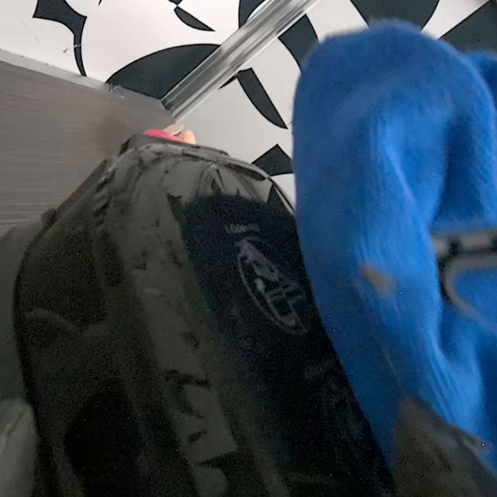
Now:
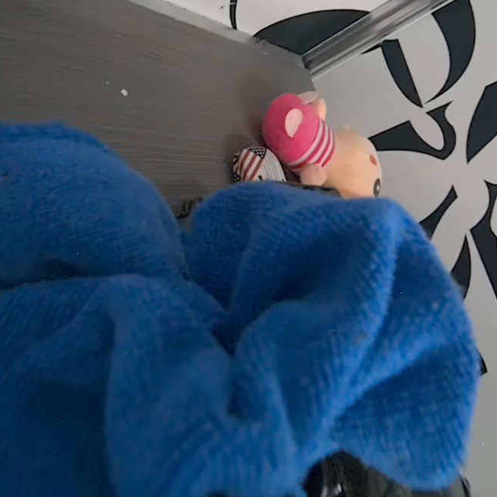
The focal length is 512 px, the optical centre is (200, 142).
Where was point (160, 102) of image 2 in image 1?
[3, 154]
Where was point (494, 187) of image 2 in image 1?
hidden
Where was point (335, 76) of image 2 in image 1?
[198, 115]
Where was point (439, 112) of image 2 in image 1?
hidden
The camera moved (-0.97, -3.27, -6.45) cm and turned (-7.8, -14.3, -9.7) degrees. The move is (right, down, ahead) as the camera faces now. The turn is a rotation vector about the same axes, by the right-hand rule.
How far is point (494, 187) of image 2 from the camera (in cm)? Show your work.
Match in image 1: hidden, so can't triangulate
Depth by eye ≈ 69.0 cm
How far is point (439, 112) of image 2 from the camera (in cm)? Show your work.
Match in image 1: hidden, so can't triangulate
Depth by eye ≈ 74.6 cm
